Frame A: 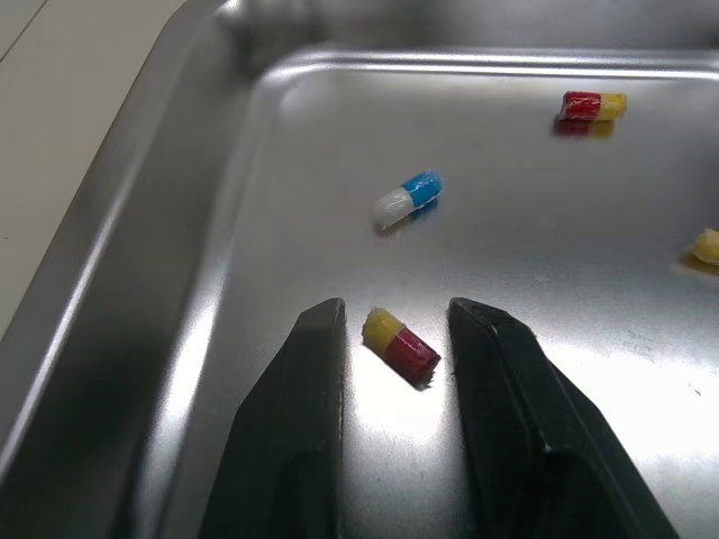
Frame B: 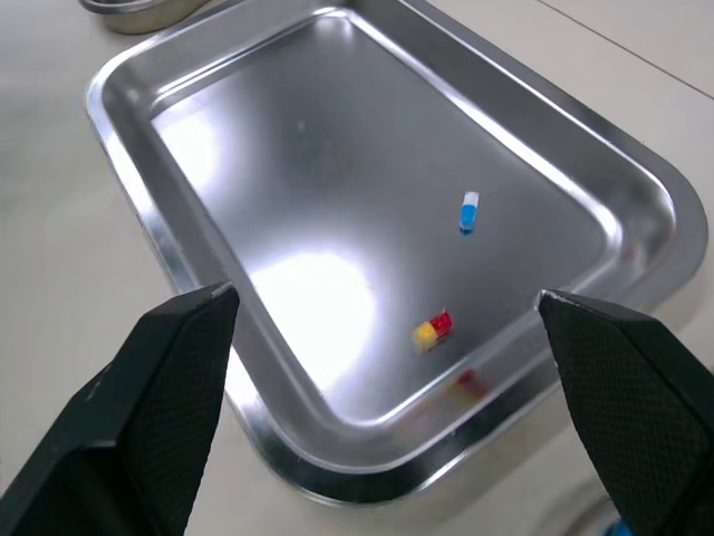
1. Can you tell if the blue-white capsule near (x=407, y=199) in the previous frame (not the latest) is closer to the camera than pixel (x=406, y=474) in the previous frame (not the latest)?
No
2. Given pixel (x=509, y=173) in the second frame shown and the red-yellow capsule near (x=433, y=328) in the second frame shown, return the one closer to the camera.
The red-yellow capsule near (x=433, y=328) in the second frame shown
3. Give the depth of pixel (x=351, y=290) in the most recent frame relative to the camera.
8.1 inches
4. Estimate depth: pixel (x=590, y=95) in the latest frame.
9.7 inches
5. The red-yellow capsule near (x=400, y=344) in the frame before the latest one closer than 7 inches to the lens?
Yes
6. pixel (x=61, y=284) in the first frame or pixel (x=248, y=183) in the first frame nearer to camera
Pixel (x=61, y=284) in the first frame
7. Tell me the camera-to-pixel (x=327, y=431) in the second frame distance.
6.5 inches
